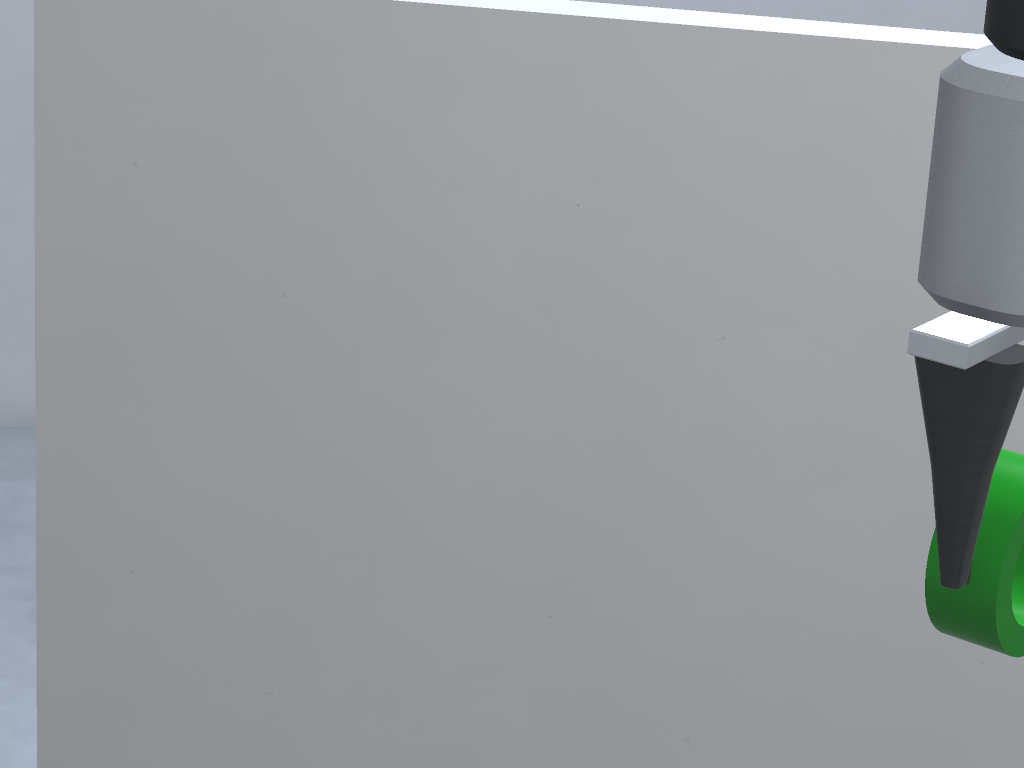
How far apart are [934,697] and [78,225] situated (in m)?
0.296

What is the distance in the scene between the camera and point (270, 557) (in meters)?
0.844

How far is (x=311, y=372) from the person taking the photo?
2.697ft

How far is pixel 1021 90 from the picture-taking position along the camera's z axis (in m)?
0.591

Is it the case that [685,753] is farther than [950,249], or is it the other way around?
[685,753]

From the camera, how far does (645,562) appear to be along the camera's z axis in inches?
32.62

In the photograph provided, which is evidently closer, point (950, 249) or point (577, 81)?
point (950, 249)

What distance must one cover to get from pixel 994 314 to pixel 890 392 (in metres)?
0.192

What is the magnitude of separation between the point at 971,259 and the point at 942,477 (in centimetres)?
5.3

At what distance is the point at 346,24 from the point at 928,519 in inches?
8.89

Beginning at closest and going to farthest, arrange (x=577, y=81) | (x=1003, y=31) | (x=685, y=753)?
(x=1003, y=31), (x=577, y=81), (x=685, y=753)

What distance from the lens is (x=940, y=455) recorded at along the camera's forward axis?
0.623 m

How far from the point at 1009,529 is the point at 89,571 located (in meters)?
0.331

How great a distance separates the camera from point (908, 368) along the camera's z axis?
2.615 ft

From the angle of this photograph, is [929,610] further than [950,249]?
Yes

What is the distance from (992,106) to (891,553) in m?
0.249

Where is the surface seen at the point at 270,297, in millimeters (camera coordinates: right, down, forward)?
(-72, -26, 816)

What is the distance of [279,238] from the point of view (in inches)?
31.86

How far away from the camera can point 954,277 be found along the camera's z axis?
611 mm

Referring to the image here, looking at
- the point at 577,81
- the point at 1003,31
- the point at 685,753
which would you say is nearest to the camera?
the point at 1003,31

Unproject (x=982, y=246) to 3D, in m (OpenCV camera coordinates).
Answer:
(0.104, -0.031, 0.605)

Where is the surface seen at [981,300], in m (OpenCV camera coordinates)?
(0.105, -0.019, 0.608)

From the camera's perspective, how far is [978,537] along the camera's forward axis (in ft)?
2.103
